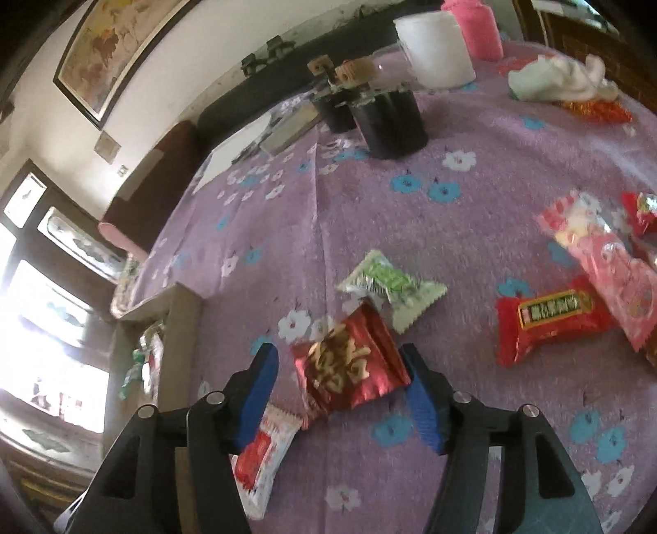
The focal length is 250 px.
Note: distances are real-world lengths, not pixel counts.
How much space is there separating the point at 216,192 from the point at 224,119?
4.100 feet

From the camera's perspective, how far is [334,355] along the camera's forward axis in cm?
11.3

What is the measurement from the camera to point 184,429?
61 millimetres

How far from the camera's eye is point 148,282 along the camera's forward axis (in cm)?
34.7

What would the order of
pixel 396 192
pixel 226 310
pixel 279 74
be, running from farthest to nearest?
1. pixel 279 74
2. pixel 226 310
3. pixel 396 192

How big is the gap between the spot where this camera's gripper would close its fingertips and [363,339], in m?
0.026

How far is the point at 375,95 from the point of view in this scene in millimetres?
154

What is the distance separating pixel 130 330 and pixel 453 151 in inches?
18.13

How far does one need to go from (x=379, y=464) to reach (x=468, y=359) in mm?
68

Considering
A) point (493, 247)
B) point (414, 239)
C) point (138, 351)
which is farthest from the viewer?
point (138, 351)

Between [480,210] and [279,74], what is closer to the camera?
[480,210]

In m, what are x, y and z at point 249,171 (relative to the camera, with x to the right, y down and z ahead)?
(-0.131, -0.171, 0.346)

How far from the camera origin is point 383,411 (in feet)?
0.374

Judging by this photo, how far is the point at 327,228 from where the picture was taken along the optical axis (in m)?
0.192

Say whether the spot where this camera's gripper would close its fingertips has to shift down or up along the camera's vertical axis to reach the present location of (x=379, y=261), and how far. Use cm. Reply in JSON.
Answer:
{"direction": "up", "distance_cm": 4.9}

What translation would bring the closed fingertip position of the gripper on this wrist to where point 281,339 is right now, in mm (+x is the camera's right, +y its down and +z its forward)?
(-37, 2, 37)

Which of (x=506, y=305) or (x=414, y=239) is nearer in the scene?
(x=506, y=305)

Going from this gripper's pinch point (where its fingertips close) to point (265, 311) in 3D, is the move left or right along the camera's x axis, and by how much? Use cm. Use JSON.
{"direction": "left", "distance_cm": 5.3}

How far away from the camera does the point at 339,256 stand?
17.3 centimetres

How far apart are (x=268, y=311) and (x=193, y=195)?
411 millimetres

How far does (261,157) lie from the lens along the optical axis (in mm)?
354

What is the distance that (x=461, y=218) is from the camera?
142mm

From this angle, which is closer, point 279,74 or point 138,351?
point 138,351

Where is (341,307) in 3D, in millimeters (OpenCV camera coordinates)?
(4, 15, 155)

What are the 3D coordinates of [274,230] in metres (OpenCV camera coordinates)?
(-0.055, -0.048, 0.224)

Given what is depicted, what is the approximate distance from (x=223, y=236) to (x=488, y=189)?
27.1 centimetres

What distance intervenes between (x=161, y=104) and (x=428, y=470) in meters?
2.185
